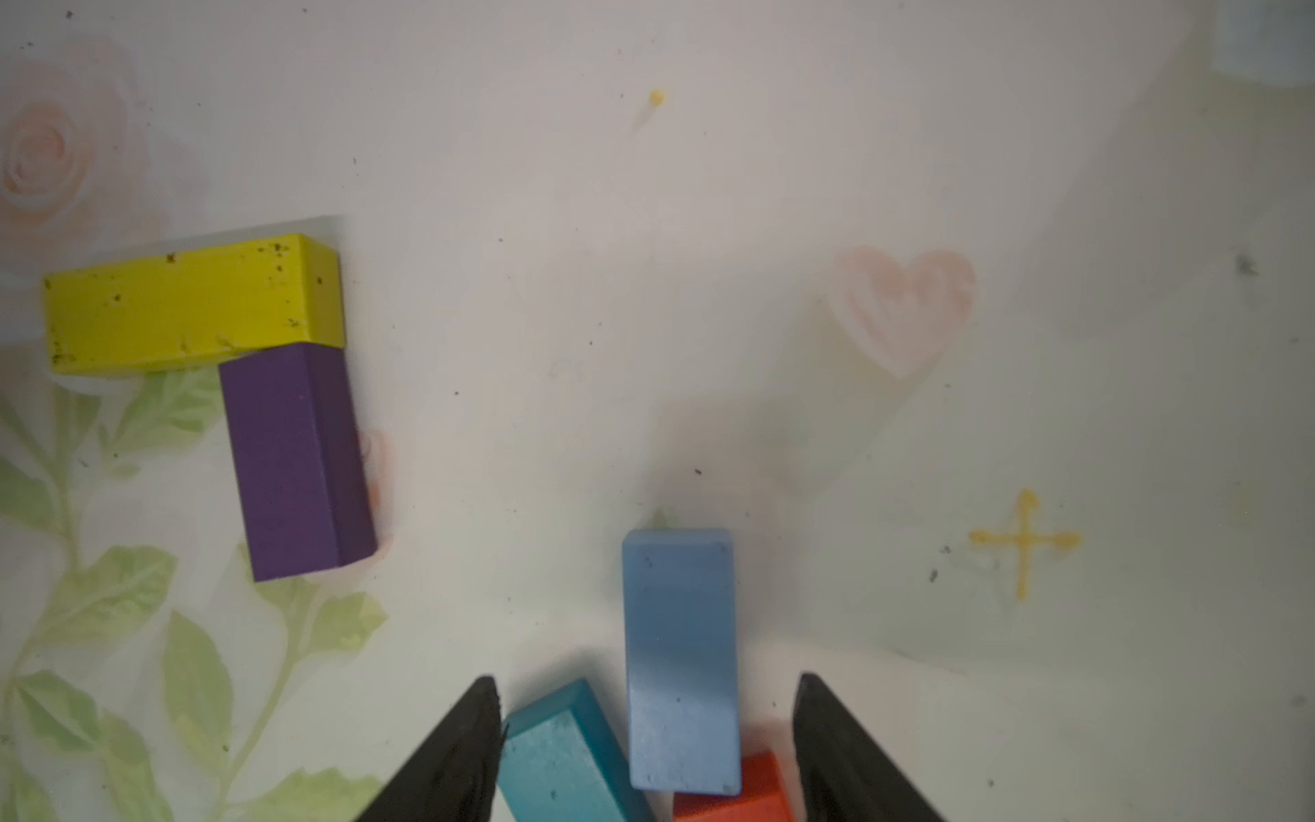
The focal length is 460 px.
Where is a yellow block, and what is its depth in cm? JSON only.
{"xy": [180, 309], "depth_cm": 13.5}
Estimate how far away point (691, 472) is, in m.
0.132
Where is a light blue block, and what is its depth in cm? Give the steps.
Pixel: (678, 566)
Endpoints: (626, 664), (736, 661)
Size in pixels = √((736 − 626)² + (664 − 661)²) = 110 px
Actual size ≈ 2.9 cm
Depth = focal length × actual size / size in pixels = 460 × 2.9 / 110 = 12.1 cm
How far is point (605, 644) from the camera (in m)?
0.137
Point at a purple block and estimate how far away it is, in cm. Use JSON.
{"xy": [303, 492], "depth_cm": 13.1}
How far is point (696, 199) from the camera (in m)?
0.130
